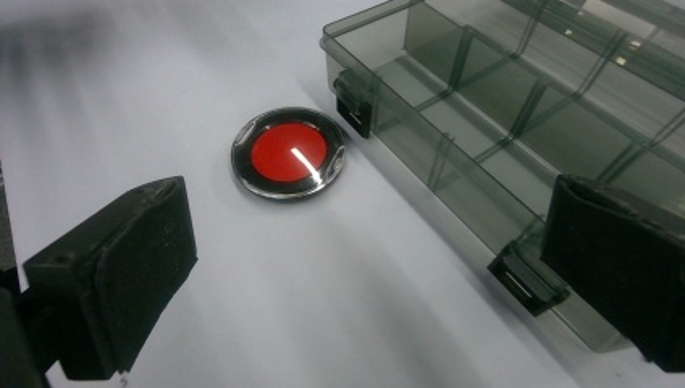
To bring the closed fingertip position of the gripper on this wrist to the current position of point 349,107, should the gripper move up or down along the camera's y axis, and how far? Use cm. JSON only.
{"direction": "up", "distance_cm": 5.4}

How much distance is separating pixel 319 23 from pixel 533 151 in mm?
178

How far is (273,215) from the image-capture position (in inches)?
6.79

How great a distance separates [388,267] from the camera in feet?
0.514

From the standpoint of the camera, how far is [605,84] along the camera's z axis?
202 mm

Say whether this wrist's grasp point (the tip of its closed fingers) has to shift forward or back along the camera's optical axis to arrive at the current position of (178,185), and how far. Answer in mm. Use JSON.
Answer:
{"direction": "back", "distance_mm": 34}

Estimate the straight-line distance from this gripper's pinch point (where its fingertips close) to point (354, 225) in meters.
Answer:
0.056

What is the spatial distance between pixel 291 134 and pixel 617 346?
0.557 ft

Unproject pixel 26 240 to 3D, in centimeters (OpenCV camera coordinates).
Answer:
(-15.3, 2.2, 16.9)

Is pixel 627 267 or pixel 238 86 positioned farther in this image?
pixel 238 86

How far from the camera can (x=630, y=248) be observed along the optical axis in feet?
0.209

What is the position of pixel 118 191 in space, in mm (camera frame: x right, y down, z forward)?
(-117, -2, 183)

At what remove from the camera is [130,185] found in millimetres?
186

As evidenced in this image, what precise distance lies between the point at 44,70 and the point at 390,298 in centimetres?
27.9

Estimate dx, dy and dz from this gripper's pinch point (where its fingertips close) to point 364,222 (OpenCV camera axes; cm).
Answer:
(0.2, 0.5, 5.6)

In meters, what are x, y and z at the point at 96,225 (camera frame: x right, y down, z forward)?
(-0.044, 0.005, 0.063)

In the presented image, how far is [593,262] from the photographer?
72 mm

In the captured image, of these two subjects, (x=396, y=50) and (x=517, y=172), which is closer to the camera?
(x=517, y=172)

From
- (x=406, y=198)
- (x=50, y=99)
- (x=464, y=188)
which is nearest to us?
(x=464, y=188)

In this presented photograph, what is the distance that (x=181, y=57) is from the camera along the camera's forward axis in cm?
24.6

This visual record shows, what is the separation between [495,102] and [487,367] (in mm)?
136

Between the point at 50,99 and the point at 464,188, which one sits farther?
the point at 50,99

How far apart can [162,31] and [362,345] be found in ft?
0.870

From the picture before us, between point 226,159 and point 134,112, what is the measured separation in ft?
0.248

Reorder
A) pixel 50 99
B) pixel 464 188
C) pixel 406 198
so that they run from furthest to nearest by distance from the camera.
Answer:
pixel 50 99 → pixel 406 198 → pixel 464 188

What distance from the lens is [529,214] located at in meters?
0.126

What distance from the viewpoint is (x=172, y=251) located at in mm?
75
